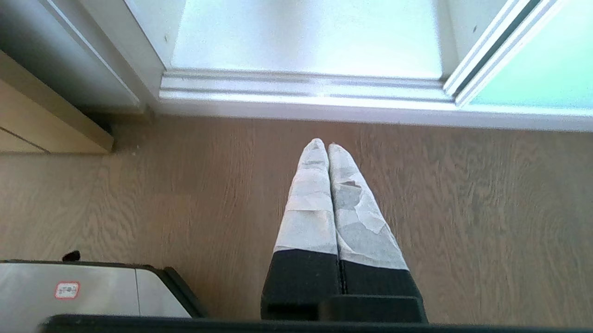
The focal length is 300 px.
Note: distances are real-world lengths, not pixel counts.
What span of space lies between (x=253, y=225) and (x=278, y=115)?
0.301 m

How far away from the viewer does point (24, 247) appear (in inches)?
27.52

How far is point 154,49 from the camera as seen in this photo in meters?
0.725

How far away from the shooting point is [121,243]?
705 millimetres

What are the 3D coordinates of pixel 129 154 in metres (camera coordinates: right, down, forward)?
(-0.440, -0.037, 0.780)

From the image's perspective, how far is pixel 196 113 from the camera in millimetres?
812

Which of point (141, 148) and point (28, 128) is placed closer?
point (28, 128)

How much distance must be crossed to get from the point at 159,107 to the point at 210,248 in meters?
0.398

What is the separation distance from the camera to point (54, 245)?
2.301 ft

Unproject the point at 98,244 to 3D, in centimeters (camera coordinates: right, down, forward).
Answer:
(-47.3, 18.0, 70.3)

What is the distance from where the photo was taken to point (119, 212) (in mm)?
728

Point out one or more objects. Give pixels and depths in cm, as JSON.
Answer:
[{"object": "sliding door", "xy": [538, 69], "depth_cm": 61.2}]

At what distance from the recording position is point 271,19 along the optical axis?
0.850 meters

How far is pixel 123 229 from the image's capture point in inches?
28.18

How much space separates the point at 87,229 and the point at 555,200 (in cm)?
117.0

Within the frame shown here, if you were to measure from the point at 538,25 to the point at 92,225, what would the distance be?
3.316 feet
